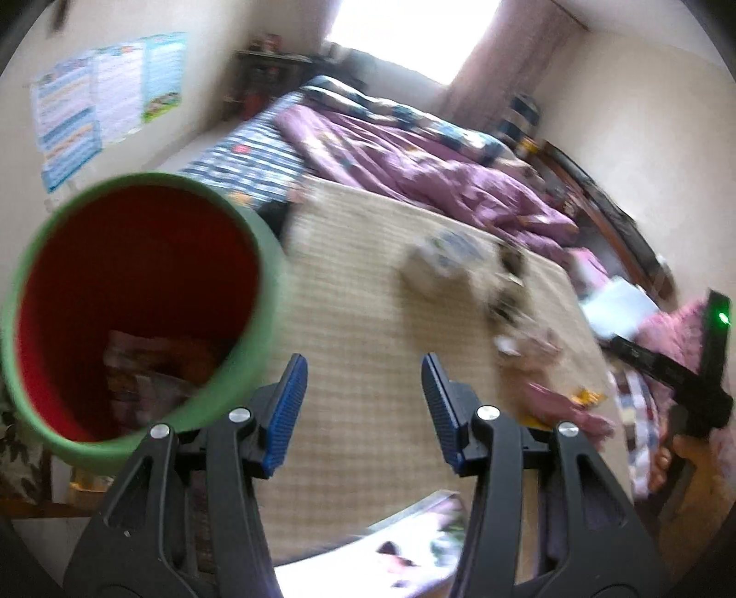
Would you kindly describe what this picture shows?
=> A two-jawed gripper reaches over a table with a beige cover, holding a green-rimmed container with a red inside and several scattered items, with an unmade bed and a bright window behind.
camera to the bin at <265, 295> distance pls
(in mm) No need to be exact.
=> 165 mm
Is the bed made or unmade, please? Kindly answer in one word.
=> Unmade
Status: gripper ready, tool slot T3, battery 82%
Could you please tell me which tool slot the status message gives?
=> Tool slot T3
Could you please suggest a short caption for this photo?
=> Gripper over a cluttered bedroom table
